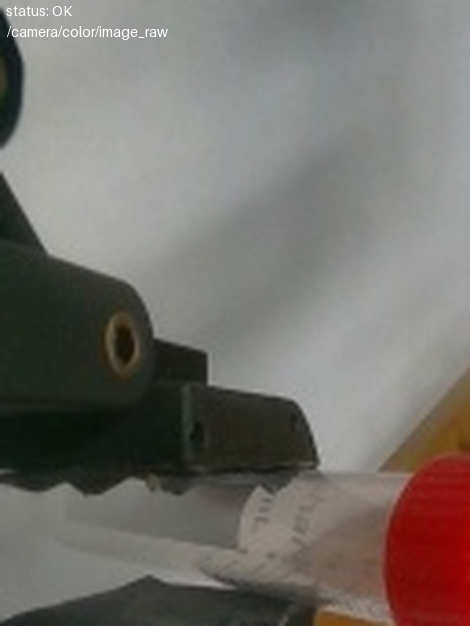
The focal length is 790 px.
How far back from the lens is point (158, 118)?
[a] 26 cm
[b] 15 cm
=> [a] 26 cm
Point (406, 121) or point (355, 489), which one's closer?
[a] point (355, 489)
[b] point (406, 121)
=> [a] point (355, 489)
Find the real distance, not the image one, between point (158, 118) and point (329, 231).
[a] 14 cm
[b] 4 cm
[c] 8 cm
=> [c] 8 cm
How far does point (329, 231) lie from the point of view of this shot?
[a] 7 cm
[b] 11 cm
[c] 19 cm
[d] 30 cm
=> [d] 30 cm
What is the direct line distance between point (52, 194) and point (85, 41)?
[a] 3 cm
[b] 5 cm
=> [b] 5 cm
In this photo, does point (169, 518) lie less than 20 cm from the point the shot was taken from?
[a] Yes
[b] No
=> [a] Yes
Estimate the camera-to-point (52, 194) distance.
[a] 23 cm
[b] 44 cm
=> [a] 23 cm
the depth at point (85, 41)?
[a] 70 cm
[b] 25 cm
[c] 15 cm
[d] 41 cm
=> [b] 25 cm
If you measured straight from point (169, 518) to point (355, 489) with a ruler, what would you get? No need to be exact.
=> 3 cm
